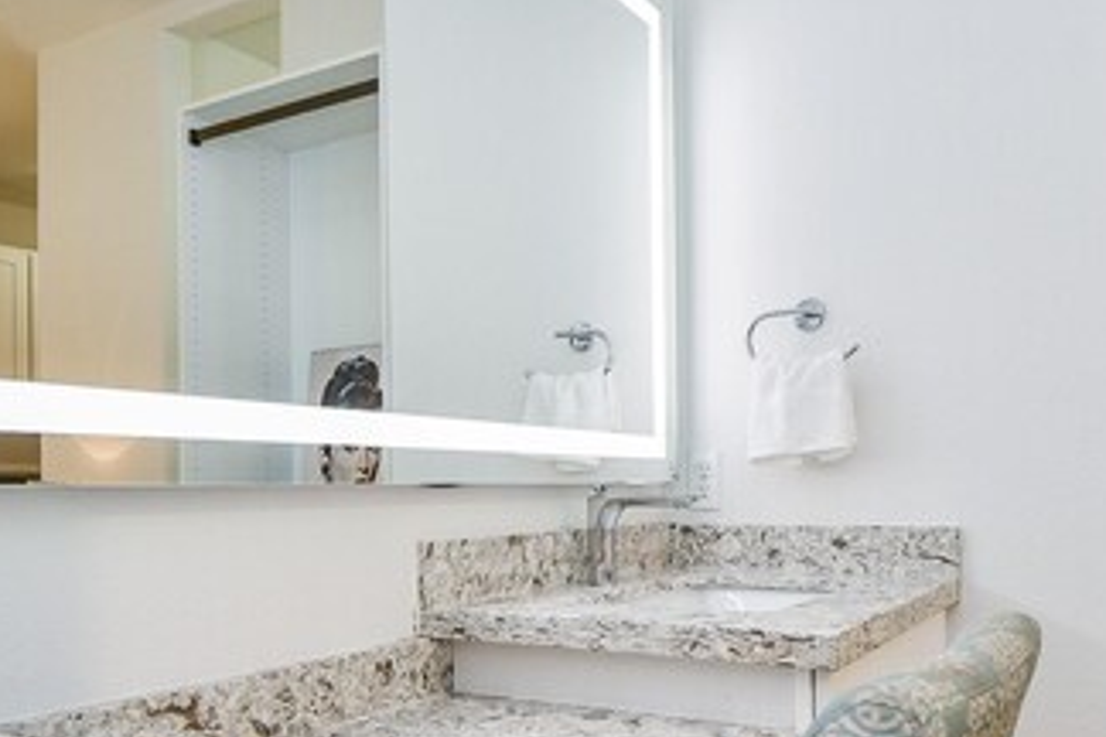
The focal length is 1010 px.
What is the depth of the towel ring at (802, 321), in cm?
207.0
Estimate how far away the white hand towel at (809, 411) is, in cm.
197.9
